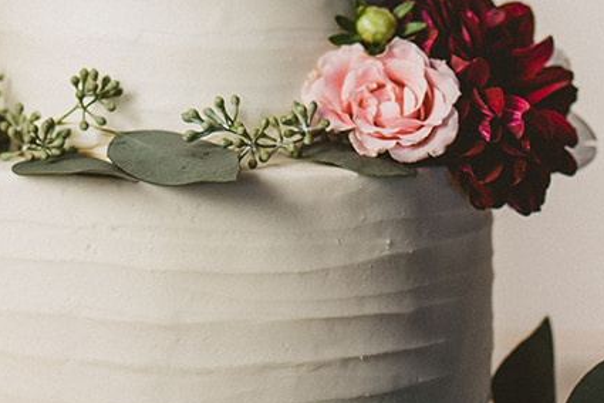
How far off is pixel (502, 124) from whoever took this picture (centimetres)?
93.4 centimetres.
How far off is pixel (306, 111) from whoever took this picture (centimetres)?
93.1 centimetres.
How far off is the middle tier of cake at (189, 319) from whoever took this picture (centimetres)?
90.3 centimetres.
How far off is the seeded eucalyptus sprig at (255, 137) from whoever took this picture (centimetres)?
91.6 centimetres.
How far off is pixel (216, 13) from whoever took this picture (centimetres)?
92.9 centimetres.
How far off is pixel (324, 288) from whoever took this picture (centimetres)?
91.3 centimetres.
